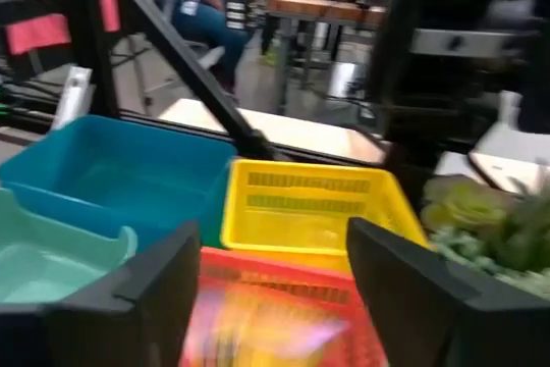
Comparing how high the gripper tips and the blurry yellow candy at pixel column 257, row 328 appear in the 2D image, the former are higher.
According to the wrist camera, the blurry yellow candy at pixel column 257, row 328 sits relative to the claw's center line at 11.1 cm down.
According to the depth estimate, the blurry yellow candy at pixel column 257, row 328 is 21.7 cm from the camera.
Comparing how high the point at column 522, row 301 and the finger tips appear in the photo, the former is lower.
